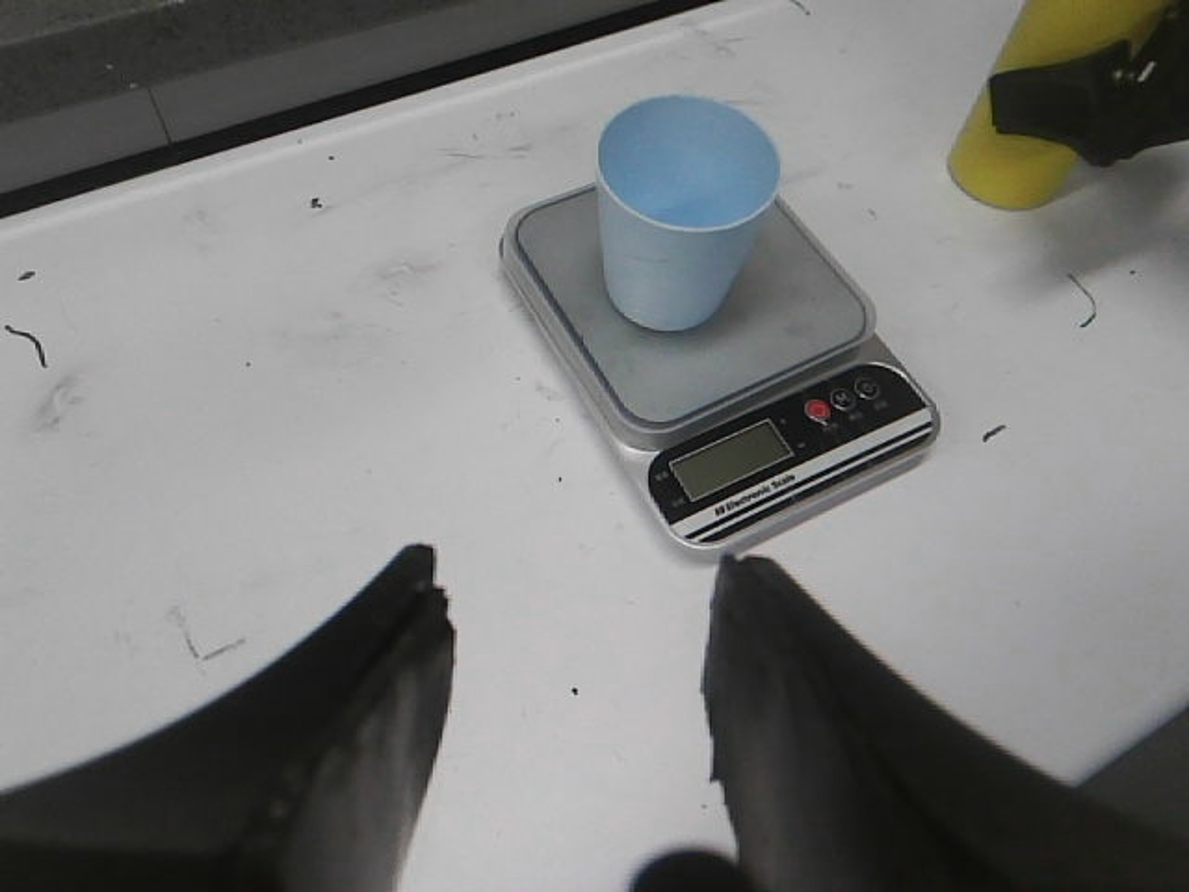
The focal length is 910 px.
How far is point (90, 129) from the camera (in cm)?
48.4
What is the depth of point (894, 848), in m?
0.071
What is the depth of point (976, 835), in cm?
6.4
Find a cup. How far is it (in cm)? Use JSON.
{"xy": [688, 166], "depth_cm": 40.6}
